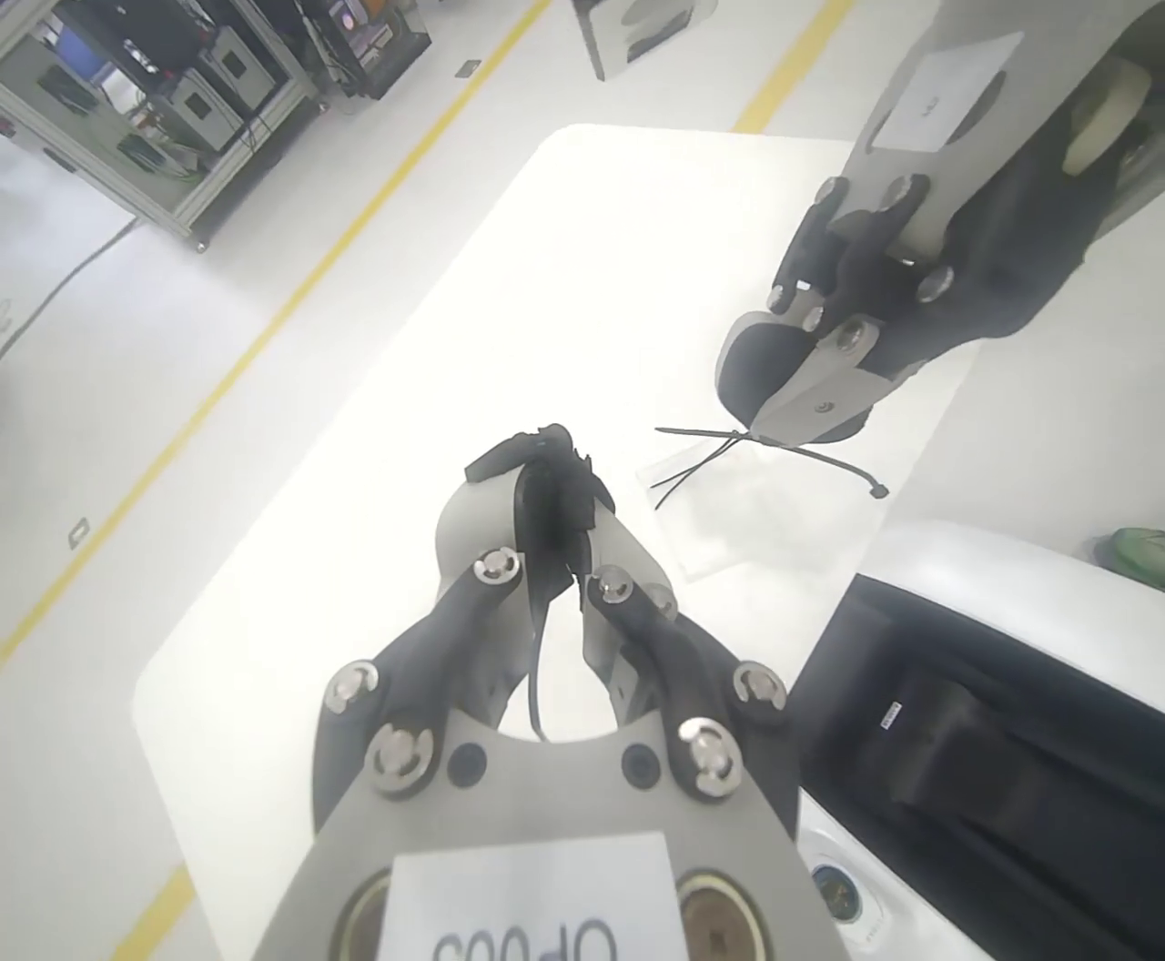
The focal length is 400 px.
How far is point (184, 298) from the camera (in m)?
2.278
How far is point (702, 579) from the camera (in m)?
0.337
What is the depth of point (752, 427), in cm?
15.9
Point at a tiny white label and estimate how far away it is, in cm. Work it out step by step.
Position in the image: (601, 899)
Opposite edges: (387, 906), (674, 895)
Size in the image = √((674 − 387)² + (906 − 895)²) = 287 px
True size ≈ 3.4 cm
Depth = focal length × true size / size in the image = 400 × 3.4 / 287 = 4.7 cm
